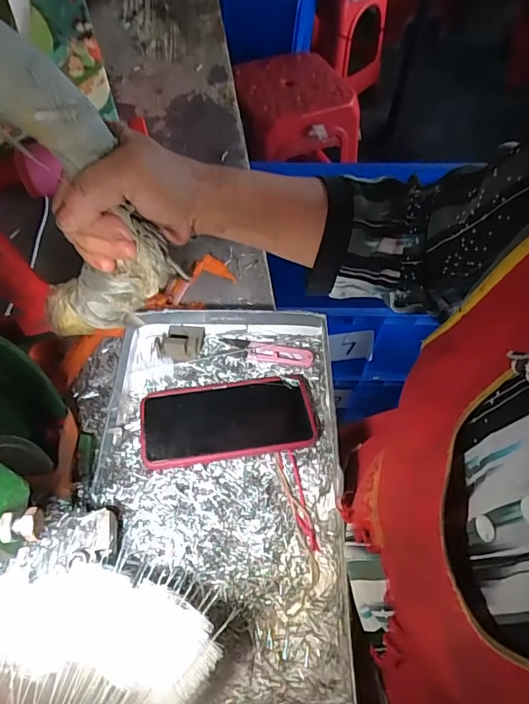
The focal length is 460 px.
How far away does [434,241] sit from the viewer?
33.9cm

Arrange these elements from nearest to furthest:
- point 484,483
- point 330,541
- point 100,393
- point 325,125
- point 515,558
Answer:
1. point 515,558
2. point 484,483
3. point 330,541
4. point 100,393
5. point 325,125

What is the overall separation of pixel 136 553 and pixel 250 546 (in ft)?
0.308

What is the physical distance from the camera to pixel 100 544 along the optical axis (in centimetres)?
33.0

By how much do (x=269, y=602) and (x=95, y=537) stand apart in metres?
0.148

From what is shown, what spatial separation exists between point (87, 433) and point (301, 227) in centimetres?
28.3

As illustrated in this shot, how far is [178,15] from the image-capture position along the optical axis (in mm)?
939

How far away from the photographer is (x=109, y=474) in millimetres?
402

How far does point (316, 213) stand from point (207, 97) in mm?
550

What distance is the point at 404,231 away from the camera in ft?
1.161

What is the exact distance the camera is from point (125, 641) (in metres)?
0.270

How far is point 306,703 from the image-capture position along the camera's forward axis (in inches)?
13.15

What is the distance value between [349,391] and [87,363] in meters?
0.686

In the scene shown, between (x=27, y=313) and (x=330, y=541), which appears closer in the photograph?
(x=27, y=313)

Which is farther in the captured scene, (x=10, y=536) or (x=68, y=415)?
(x=68, y=415)

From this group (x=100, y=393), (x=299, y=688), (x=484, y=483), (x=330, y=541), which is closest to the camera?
(x=484, y=483)

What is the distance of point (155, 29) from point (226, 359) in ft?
2.571

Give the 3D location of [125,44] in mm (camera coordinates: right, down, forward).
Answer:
(-261, -579, 864)

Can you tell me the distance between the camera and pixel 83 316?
0.351 metres

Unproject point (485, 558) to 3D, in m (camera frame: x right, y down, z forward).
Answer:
(0.112, 0.104, 0.232)

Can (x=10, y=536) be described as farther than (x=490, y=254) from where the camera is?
No

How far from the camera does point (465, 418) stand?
0.812ft

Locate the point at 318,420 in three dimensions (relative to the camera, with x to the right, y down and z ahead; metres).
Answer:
(0.054, 0.068, 0.458)
